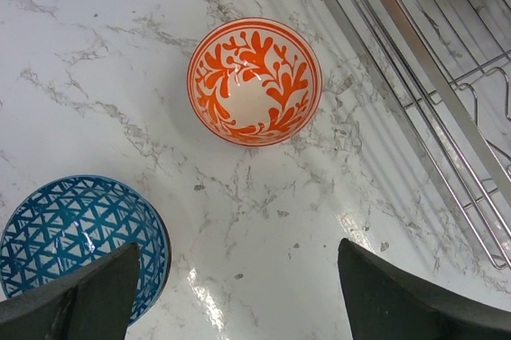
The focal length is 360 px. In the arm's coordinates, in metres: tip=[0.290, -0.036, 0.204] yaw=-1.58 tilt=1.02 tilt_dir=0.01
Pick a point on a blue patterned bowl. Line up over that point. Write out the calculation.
Blue patterned bowl: at (65, 231)
Going straight down, the gripper lands at: (245, 252)
Offset right in the image ≈ -0.146 m
Offset up in the image ≈ 0.017 m
Image right, in the arm's axes = (cos(yaw), sin(yaw)) = (cos(-1.58), sin(-1.58)) = (-0.009, -1.000)
Image up, in the arm's axes = (-sin(yaw), cos(yaw)) = (1.000, -0.009)
Move = offset right × image right + offset up × image up = -0.146 × (-0.009, -1.000) + 0.017 × (1.000, -0.009) = (0.018, 0.146) m
Goal = tip + move = (0.290, -0.036) + (0.018, 0.146) = (0.308, 0.110) m
Length of the move = √(0.018² + 0.146²) = 0.147 m
Lined up already (within 0.02 m)? 0.147 ≥ 0.02, so no
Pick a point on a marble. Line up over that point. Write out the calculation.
Marble: at (238, 258)
Going straight down, the gripper lands at: (245, 252)
Offset right in the image ≈ -0.006 m
Offset up in the image ≈ -0.006 m
Image right, in the arm's axes = (cos(yaw), sin(yaw)) = (cos(-1.58), sin(-1.58)) = (-0.009, -1.000)
Image up, in the arm's axes = (-sin(yaw), cos(yaw)) = (1.000, -0.009)
Move = offset right × image right + offset up × image up = -0.006 × (-0.009, -1.000) + (-0.006) × (1.000, -0.009) = (-0.006, 0.006) m
Goal = tip + move = (0.290, -0.036) + (-0.006, 0.006) = (0.284, -0.030) m
Length of the move = √((-0.006)² + 0.006²) = 0.008 m
Lined up already (within 0.02 m)? 0.008 < 0.02, so yes
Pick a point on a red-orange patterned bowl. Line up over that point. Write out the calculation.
Red-orange patterned bowl: at (255, 78)
Going straight down, the gripper lands at: (245, 252)
Offset right in the image ≈ 0.010 m
Offset up in the image ≈ 0.168 m
Image right, in the arm's axes = (cos(yaw), sin(yaw)) = (cos(-1.58), sin(-1.58)) = (-0.009, -1.000)
Image up, in the arm's axes = (-sin(yaw), cos(yaw)) = (1.000, -0.009)
Move = offset right × image right + offset up × image up = 0.010 × (-0.009, -1.000) + 0.168 × (1.000, -0.009) = (0.168, -0.012) m
Goal = tip + move = (0.290, -0.036) + (0.168, -0.012) = (0.458, -0.048) m
Length of the move = √(0.168² + (-0.012)²) = 0.168 m
Lined up already (within 0.02 m)? 0.168 ≥ 0.02, so no
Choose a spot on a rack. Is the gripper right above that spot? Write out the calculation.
Rack: at (453, 104)
Going straight down, the gripper lands at: (245, 252)
Offset right in the image ≈ 0.147 m
Offset up in the image ≈ 0.101 m
Image right, in the arm's axes = (cos(yaw), sin(yaw)) = (cos(-1.58), sin(-1.58)) = (-0.009, -1.000)
Image up, in the arm's axes = (-sin(yaw), cos(yaw)) = (1.000, -0.009)
Move = offset right × image right + offset up × image up = 0.147 × (-0.009, -1.000) + 0.101 × (1.000, -0.009) = (0.100, -0.148) m
Goal = tip + move = (0.290, -0.036) + (0.100, -0.148) = (0.390, -0.184) m
Length of the move = √(0.100² + (-0.148)²) = 0.179 m
Lined up (within 0.02 m)? 0.179 ≥ 0.02, so no
